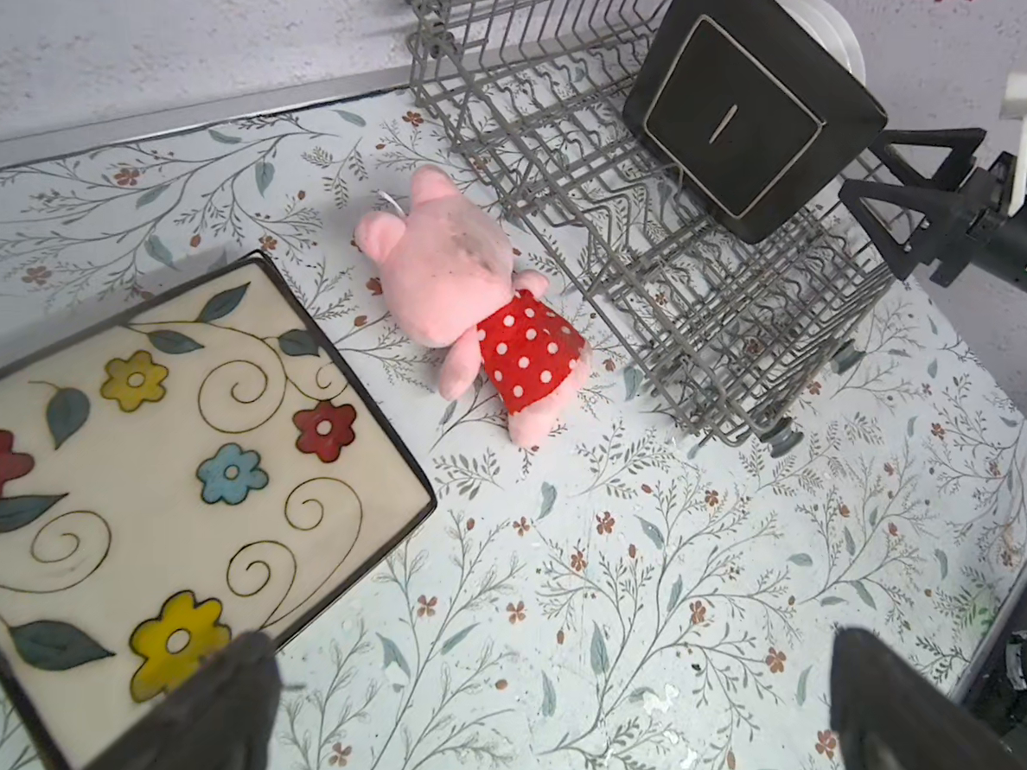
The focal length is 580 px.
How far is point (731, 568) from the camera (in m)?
0.482
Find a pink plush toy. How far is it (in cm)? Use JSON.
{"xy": [464, 306], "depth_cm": 41.8}
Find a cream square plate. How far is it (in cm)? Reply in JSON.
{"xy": [153, 493], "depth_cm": 33.9}
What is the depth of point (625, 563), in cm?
45.2
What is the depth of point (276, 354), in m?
0.394
